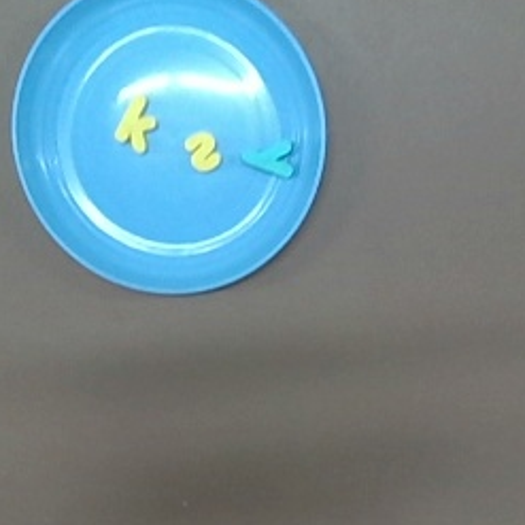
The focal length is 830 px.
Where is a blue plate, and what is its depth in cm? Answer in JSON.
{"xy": [168, 124], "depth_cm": 53.5}
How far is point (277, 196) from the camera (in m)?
0.54
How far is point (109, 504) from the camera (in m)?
0.60
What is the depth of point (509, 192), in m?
0.55
